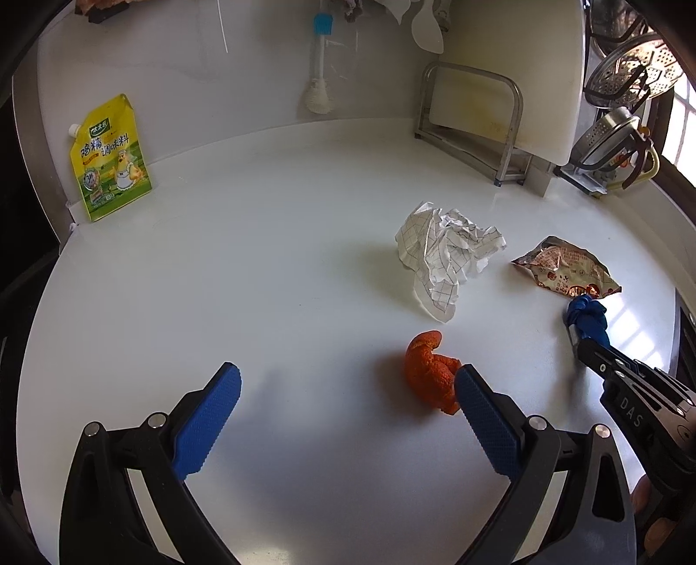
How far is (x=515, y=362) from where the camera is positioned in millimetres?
152

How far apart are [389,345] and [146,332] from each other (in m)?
0.176

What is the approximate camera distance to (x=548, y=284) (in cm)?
19.5

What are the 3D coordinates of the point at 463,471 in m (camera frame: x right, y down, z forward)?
(0.062, 0.096, 0.108)

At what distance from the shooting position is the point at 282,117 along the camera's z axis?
1.167ft

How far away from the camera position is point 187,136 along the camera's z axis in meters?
0.306

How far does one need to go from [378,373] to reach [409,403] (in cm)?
2.6

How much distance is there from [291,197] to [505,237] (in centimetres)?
23.8

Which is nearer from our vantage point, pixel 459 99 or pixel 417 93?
pixel 459 99

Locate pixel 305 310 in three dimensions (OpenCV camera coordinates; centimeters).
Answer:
(-2.9, 1.3, 17.7)

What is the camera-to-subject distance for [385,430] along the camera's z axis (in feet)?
0.413

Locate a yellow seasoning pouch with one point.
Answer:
(108, 155)

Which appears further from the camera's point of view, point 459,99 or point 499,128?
point 459,99

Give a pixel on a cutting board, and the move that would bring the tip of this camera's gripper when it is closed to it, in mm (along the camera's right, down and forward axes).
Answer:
(491, 108), offset (212, -304, 152)

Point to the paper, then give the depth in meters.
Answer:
(444, 253), 0.172 meters

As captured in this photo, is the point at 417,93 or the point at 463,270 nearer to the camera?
the point at 463,270

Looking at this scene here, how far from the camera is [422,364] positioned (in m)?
0.129

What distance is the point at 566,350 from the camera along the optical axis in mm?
155

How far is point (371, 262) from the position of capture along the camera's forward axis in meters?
0.210

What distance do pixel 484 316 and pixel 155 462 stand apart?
0.661 feet

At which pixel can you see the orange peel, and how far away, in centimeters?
(429, 373), 12.6 centimeters
